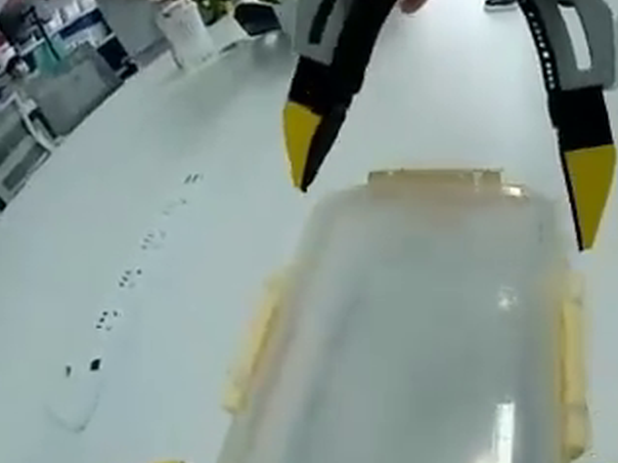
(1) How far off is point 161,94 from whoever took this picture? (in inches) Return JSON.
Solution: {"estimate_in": 28.5}
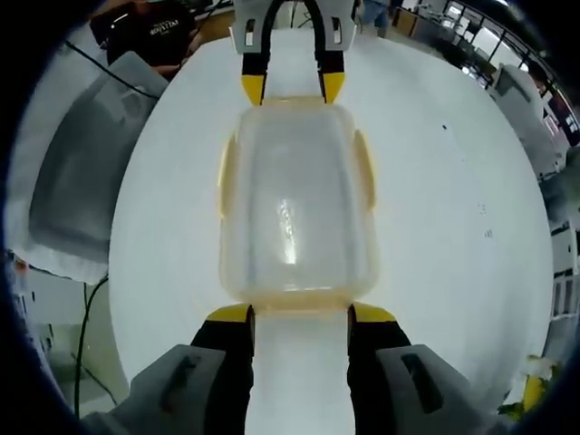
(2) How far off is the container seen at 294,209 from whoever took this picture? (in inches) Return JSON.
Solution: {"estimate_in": 7.6}
